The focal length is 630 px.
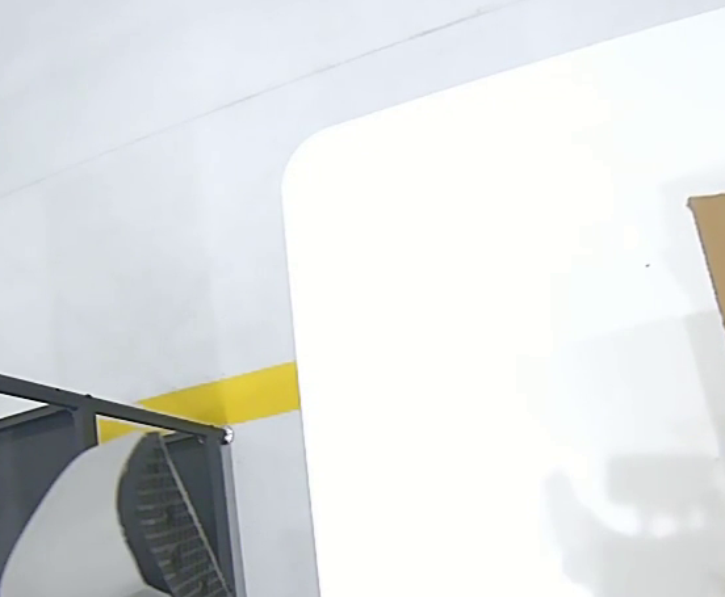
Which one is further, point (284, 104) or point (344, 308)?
point (284, 104)

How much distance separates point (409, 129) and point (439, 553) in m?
0.350

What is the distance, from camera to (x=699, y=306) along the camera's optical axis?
430mm

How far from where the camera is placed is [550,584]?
15.70 inches

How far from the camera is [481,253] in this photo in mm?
510

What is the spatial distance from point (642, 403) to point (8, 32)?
2038 millimetres

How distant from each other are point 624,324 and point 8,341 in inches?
60.48

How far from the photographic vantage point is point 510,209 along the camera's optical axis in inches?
20.21

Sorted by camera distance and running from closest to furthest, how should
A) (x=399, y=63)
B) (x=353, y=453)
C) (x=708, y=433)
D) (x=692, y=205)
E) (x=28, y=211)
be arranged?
(x=692, y=205) → (x=708, y=433) → (x=353, y=453) → (x=399, y=63) → (x=28, y=211)

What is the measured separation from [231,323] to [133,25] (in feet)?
2.769

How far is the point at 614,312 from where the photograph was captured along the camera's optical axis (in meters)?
0.452

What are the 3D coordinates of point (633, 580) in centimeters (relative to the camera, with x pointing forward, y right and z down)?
(37.9, 18.3, 18.6)

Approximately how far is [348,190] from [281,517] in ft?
2.590

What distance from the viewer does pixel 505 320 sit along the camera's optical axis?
483 mm

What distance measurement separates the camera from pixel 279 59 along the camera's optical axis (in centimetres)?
154.6

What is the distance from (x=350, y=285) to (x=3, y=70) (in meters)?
1.734

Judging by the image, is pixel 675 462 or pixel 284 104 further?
pixel 284 104

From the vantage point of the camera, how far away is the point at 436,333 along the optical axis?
501 mm

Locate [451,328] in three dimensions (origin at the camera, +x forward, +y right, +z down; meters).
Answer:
(0.498, 0.069, 0.022)

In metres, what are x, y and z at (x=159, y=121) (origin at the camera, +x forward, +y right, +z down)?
(1.622, -0.448, -0.384)

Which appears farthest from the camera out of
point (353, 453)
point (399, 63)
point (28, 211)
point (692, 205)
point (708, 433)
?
point (28, 211)

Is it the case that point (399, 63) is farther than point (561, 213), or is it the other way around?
point (399, 63)

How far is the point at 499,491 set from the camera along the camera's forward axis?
438 millimetres
